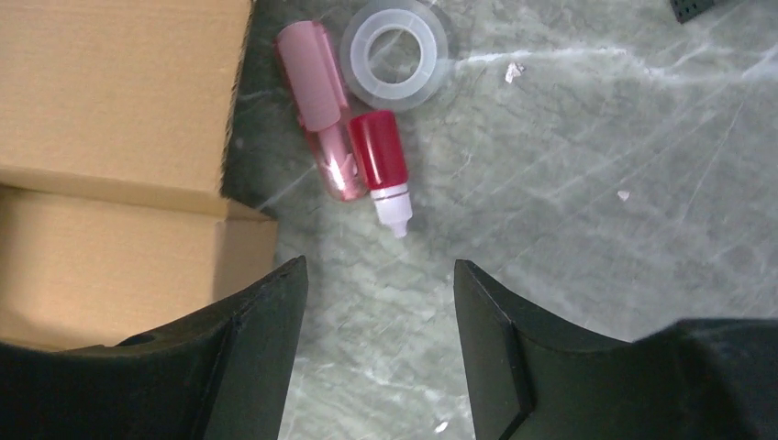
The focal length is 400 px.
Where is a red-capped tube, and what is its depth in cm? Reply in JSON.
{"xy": [373, 130], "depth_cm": 17.9}
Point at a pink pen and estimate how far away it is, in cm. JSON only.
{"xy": [304, 48], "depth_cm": 18.0}
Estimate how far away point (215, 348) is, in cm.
7.4
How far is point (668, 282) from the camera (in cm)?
18.7
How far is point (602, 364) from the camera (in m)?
0.044
